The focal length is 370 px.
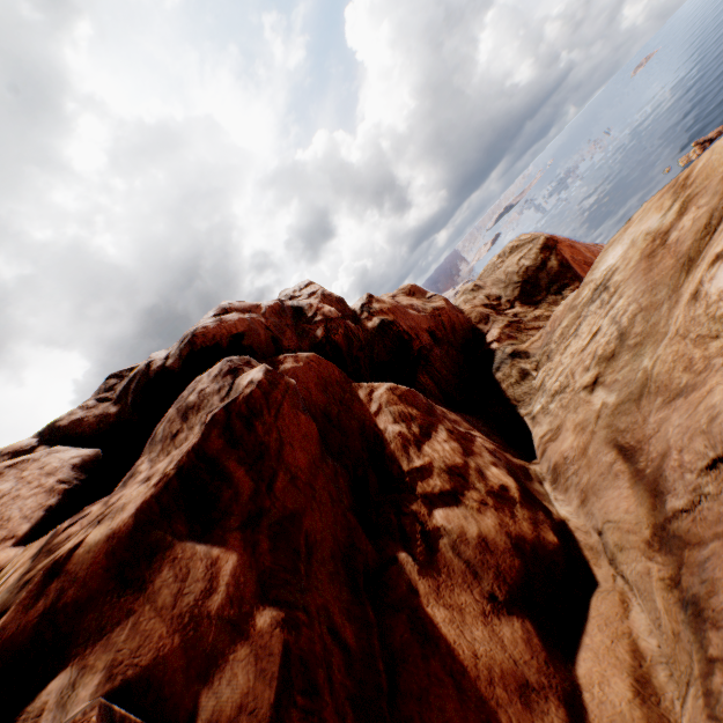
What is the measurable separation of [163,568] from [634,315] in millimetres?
10914

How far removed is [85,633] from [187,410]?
15.7 feet

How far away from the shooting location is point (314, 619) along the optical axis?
528cm

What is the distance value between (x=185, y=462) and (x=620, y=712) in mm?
7382

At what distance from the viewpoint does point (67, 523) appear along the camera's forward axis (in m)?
6.01

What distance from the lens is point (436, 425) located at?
10657 millimetres

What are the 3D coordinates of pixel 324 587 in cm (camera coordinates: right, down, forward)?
(-61, 369, 605)

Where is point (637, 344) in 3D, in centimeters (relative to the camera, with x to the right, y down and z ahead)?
(640, -40, 858)

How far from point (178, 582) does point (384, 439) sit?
20.4 feet

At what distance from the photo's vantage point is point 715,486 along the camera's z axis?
520 cm

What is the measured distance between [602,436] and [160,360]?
12.0 metres

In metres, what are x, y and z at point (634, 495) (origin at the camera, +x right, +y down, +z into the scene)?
(5.00, 2.46, 6.79)

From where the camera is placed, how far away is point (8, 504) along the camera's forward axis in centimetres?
698

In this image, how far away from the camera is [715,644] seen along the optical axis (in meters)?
4.25

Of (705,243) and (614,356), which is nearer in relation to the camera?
(705,243)

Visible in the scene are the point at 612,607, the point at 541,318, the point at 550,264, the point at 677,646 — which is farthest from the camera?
the point at 550,264

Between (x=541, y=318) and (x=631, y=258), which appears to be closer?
(x=631, y=258)

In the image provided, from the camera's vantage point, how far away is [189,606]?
454 cm

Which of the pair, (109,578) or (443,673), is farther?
(443,673)

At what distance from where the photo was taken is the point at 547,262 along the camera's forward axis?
20984mm

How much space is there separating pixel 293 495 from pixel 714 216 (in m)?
9.89

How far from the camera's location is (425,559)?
7.13m

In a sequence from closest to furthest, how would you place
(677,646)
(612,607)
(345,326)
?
1. (677,646)
2. (612,607)
3. (345,326)
